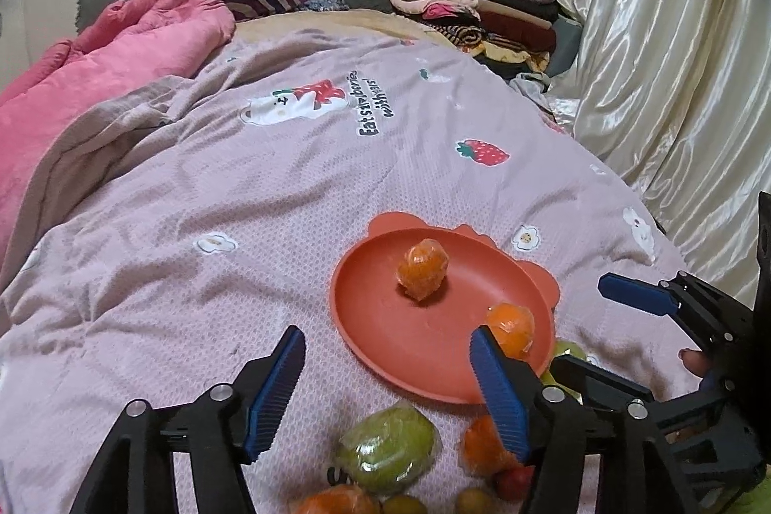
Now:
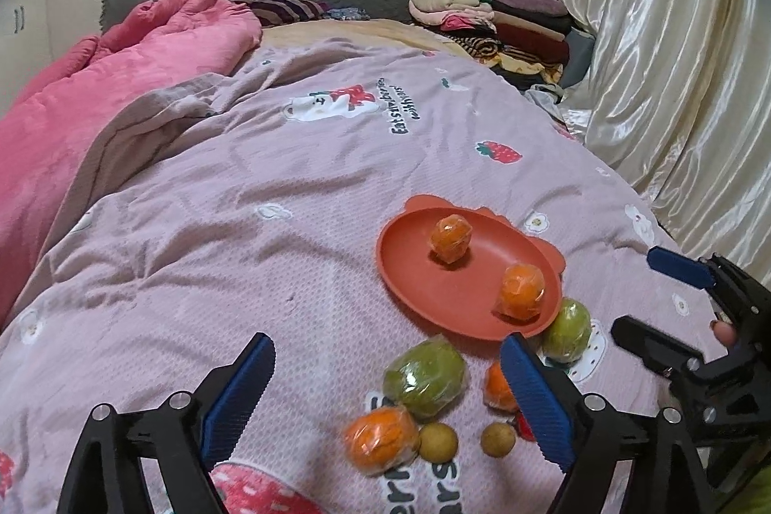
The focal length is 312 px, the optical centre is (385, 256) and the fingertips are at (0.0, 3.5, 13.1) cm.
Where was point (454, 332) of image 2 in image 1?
[423, 396]
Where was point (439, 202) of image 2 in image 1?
[410, 221]
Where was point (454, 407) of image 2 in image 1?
[423, 474]
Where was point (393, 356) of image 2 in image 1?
[350, 421]
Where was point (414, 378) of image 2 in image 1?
[371, 457]
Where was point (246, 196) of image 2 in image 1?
[187, 225]
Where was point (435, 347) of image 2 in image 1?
[397, 418]
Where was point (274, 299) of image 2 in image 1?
[217, 352]
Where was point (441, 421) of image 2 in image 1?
[407, 493]
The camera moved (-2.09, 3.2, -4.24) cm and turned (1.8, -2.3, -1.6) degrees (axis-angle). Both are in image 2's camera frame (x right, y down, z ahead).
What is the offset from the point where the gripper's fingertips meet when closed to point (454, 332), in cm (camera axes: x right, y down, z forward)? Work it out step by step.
In image 1: (423, 396)
Lens distortion: too large to triangulate
Depth ≈ 19.8 cm
Right of the camera ≈ 4.5 cm
Down from the camera ≈ 5.0 cm
Offset = (right, down, depth) - fingertips = (4.5, 5.0, 19.8) - (0.0, 3.5, 13.1) = (4.5, 1.5, 6.7) cm
Is that point where the fingertips would close? no
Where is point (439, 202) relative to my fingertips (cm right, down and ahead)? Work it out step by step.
In image 1: (410, 221)
Lens distortion: small
With the camera's turn undone = (410, 221) rotated by (-1.8, 2.3, 1.6) degrees = (423, 232)
Shift in y = 232 - 202 = 30 px
Pixels from centre = 232 - 256 = -24 px
Depth = (focal length * move down - pixels from centre * move ahead) / shift = (312 * 3.2 - (-24) * (-4.24)) / 30 = (998.4 - 101.76) / 30 = 896.64 / 30 = 29.9 cm
Right of the camera ≈ 5.3 cm
Down from the camera ≈ -5.3 cm
Offset = (right, down, depth) - fingertips = (5.3, -5.3, 29.9) - (0.0, 3.5, 13.1) = (5.3, -8.8, 16.8) cm
Is that point where the fingertips would close? no
